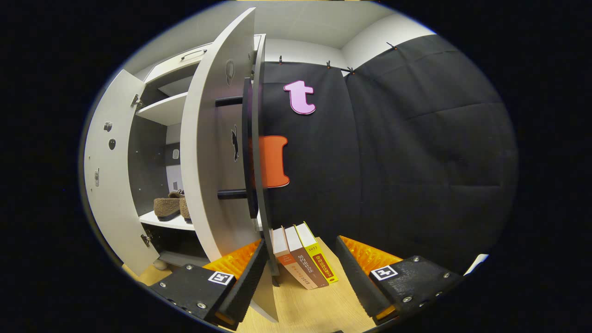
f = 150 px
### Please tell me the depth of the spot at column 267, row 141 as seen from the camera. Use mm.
778 mm

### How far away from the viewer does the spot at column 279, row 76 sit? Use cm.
83.7 cm

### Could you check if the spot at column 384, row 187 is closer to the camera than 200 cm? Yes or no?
yes

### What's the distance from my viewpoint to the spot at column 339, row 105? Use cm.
92.3 cm

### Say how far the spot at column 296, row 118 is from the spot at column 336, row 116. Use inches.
11.0 in

